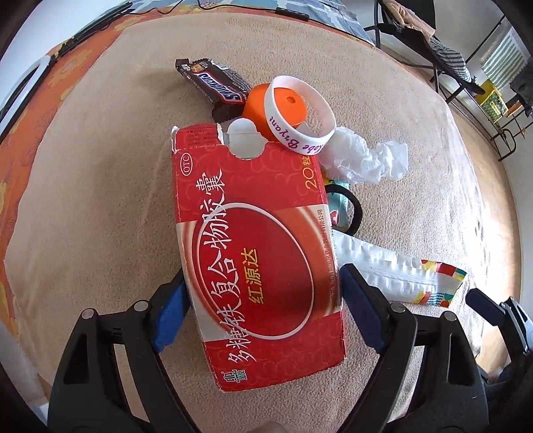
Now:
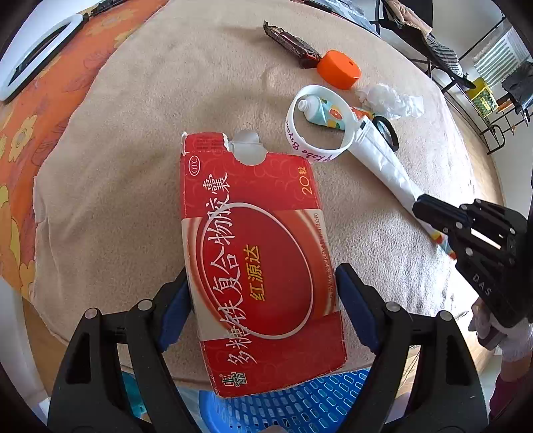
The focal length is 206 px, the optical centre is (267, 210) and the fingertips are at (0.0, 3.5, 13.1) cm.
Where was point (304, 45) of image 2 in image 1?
[234, 81]
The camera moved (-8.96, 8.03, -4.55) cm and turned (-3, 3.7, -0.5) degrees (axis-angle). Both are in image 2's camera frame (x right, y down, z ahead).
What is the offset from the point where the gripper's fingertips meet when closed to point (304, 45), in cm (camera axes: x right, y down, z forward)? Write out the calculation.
Match in image 1: (234, 81)
Lens distortion: too large to triangulate
Depth by eye: about 18.0 cm
Right of the camera: about 4.4 cm
Down from the camera: about -19.4 cm
Offset = (right, down, depth) - fingertips = (4.4, -19.4, 18.0) - (0.0, 3.5, 13.1) = (4.4, -22.9, 4.9) cm
Would closing now pinch that exact spot? no
